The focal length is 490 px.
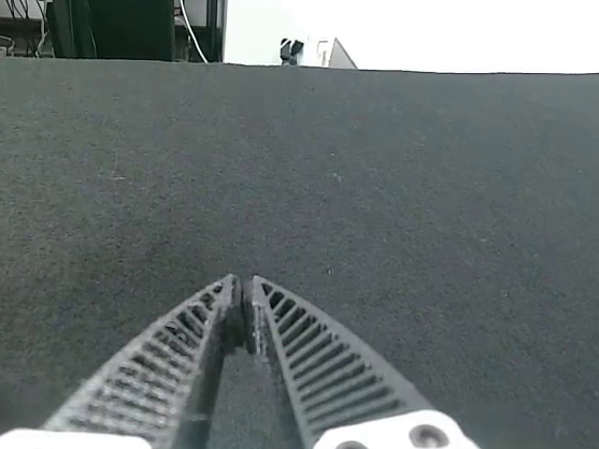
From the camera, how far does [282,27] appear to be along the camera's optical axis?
1605 mm

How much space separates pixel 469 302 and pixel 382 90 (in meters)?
0.257

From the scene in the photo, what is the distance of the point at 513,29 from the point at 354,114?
0.866m

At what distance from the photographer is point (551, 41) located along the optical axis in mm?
1080

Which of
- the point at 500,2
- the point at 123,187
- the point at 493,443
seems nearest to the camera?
the point at 493,443

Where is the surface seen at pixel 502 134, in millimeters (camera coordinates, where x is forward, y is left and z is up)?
(457, -186, 83)

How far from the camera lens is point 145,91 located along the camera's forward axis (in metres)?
0.426

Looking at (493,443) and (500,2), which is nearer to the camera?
(493,443)

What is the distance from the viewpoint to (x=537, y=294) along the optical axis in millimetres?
322

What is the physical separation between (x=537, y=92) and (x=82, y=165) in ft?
1.506

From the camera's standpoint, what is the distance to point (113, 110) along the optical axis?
402 mm

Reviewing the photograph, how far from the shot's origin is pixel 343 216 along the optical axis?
0.350m

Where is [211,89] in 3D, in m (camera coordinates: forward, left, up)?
(0.444, 0.081, 0.125)

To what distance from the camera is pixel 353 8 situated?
1396 mm

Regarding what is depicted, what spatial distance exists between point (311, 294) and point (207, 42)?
175.3 cm

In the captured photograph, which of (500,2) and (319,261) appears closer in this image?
(319,261)

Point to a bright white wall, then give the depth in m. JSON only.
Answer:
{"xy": [422, 12], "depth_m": 1.252}

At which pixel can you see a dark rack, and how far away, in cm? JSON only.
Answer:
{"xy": [122, 12], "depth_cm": 149.9}

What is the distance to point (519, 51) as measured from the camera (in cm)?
113.3
